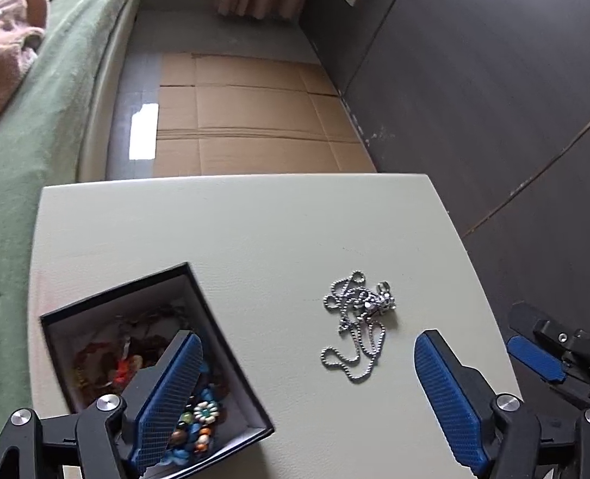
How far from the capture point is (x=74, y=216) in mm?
241

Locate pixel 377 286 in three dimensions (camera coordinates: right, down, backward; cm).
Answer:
(7.5, 4.3, -29.7)

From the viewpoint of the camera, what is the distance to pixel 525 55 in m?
0.508

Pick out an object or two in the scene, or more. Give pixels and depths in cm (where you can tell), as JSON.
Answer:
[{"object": "green sheet", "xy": [5, 215]}, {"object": "small black box", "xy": [235, 421], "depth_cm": 19.1}, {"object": "cream table", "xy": [249, 225], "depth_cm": 29.1}, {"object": "dark wardrobe wall", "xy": [521, 57], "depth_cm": 51.7}, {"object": "silver ball-chain necklace", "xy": [359, 322]}]

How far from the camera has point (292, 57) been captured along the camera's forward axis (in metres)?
1.287

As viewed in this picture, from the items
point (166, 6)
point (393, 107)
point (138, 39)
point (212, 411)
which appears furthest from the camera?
point (166, 6)

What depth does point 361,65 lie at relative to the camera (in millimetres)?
1064

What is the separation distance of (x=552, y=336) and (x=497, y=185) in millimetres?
630

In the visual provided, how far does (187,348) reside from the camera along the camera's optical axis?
0.333 ft

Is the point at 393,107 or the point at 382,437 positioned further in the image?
the point at 393,107

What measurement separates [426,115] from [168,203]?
0.778 metres

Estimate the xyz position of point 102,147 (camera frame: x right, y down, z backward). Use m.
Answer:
(-0.404, -0.193, -0.601)

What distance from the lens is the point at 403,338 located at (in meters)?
0.278

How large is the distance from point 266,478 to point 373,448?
0.086m

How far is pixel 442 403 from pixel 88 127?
25.03 inches

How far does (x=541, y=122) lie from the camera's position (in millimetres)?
509

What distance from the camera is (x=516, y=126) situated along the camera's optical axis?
0.571 meters

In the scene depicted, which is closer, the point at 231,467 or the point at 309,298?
the point at 231,467
